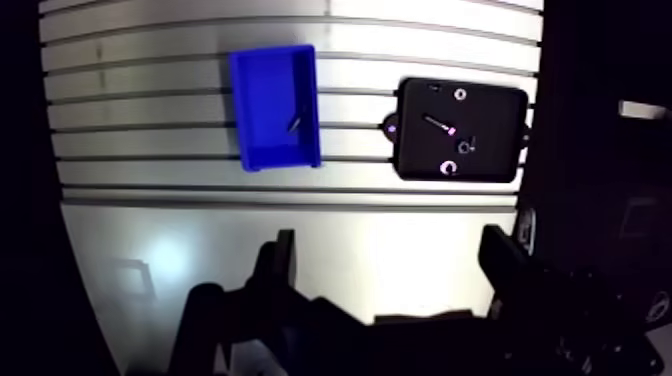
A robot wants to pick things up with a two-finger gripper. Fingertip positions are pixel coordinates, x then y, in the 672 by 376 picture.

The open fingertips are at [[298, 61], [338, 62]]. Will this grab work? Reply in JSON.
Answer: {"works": false, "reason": "off_balance"}

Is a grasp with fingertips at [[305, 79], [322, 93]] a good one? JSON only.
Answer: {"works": false, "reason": "off_balance"}

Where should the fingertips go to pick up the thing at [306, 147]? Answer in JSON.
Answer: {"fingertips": [[230, 102], [252, 101]]}

